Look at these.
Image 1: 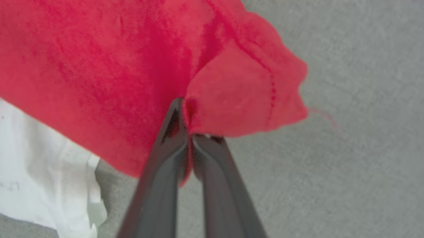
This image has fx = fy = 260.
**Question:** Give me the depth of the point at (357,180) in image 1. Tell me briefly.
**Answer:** 20.1 centimeters from the camera.

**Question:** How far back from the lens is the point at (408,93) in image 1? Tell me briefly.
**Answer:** 18.7 centimeters or so.

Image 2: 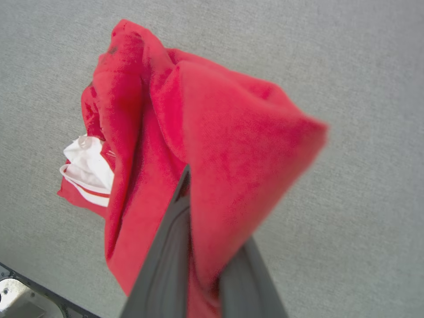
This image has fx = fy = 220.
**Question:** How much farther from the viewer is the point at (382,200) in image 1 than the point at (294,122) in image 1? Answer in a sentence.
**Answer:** Depth difference is 3.2 centimeters.

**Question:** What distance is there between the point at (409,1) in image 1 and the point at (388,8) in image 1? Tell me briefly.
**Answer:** Just about 1.6 centimeters.

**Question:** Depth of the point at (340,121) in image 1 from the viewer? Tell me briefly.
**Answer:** 18.4 centimeters from the camera.

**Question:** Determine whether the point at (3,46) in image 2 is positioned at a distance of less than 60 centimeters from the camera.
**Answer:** yes

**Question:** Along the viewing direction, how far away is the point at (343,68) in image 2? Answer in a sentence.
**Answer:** I'd say 24.2 centimeters.

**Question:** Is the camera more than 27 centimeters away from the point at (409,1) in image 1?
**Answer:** no

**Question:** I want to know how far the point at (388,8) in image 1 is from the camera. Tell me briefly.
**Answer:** Estimated at 16.8 centimeters.

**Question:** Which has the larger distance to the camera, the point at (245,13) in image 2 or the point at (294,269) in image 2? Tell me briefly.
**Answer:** Farther: the point at (245,13) in image 2

